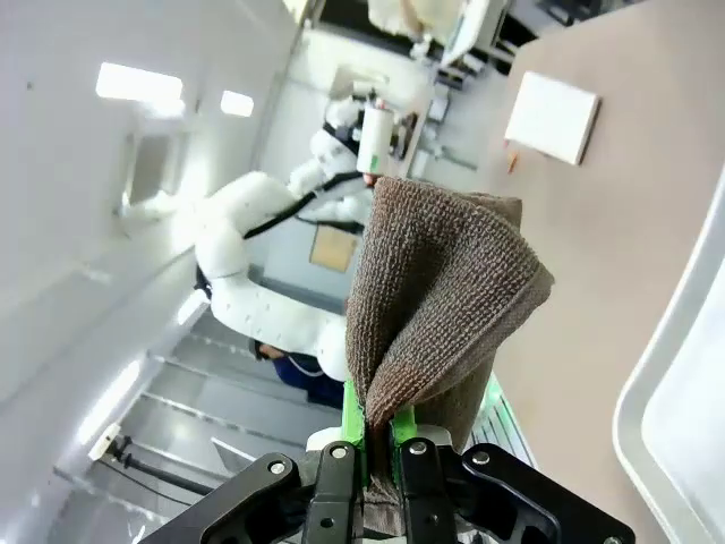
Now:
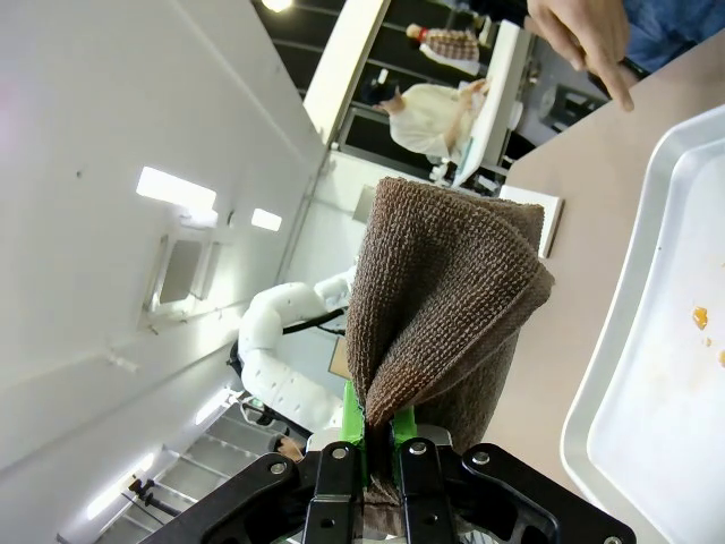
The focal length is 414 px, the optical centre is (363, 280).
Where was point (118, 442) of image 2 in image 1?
[101, 357]
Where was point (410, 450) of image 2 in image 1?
on the gripper
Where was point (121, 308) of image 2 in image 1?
[90, 218]
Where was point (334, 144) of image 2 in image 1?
[307, 22]
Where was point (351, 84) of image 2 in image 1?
out of view
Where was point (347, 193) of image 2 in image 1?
[322, 72]
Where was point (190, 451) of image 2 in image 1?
[175, 353]
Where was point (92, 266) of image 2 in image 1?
[54, 181]
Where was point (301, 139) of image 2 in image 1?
[272, 19]
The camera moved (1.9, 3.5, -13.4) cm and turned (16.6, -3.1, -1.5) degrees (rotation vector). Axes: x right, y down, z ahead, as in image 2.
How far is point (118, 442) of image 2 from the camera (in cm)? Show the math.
Same point in image 1: (101, 357)
Lens distortion: too large to triangulate
Depth ~ 266.7 cm
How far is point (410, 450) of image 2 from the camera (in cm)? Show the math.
Same point in image 1: it moves with the camera, so can't triangulate
Depth ~ 9.6 cm
